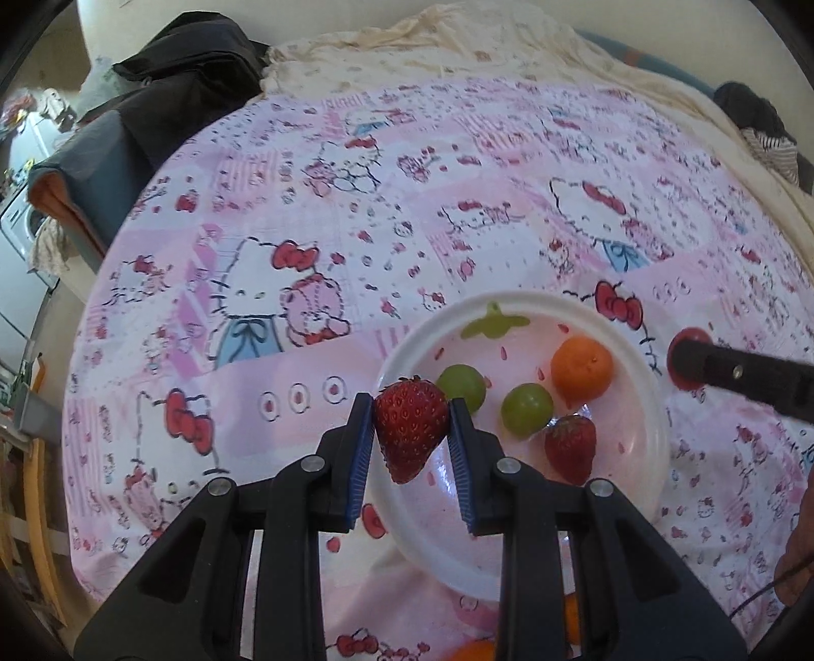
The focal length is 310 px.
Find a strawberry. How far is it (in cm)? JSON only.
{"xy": [410, 425], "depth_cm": 10.3}
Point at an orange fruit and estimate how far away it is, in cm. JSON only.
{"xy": [581, 367], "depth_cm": 17.0}
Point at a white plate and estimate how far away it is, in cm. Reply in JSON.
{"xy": [656, 406], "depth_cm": 15.9}
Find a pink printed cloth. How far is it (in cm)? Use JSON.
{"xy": [304, 213], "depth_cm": 27.4}
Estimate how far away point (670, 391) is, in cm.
17.5
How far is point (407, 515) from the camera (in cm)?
14.1
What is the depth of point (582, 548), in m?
0.051
